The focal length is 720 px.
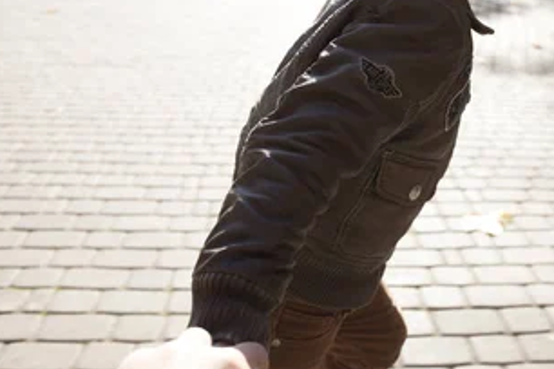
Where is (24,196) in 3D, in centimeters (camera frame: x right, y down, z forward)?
(-147, 6, 447)

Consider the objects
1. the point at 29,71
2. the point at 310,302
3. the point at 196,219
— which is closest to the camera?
the point at 310,302

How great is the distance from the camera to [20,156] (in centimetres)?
510

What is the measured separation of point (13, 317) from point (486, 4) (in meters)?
10.3

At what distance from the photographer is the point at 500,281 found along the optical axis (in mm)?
3406

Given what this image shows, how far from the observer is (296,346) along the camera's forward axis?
5.96 feet

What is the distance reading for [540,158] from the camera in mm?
4959

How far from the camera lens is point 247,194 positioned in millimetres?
1176

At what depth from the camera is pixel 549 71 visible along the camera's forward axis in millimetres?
7349

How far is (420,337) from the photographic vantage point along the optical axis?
3.01m

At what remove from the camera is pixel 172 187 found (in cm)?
456

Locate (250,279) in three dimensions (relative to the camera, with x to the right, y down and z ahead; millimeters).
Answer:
(-37, 141, 1096)

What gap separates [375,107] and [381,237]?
1.55ft

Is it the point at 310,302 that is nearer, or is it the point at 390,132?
the point at 390,132

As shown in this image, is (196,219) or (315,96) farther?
(196,219)

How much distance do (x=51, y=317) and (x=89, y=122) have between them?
2.82 meters

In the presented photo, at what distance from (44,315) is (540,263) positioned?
91.9 inches

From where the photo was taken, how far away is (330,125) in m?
1.24

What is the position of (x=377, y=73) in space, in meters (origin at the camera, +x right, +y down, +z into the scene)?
(0.18, -0.20, 1.29)

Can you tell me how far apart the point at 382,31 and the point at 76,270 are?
8.68 ft

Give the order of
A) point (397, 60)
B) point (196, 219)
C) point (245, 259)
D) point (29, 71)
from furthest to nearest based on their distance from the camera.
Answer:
point (29, 71) > point (196, 219) > point (397, 60) > point (245, 259)

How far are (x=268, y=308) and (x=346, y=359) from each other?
1.26 metres

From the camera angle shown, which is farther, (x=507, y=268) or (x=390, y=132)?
(x=507, y=268)
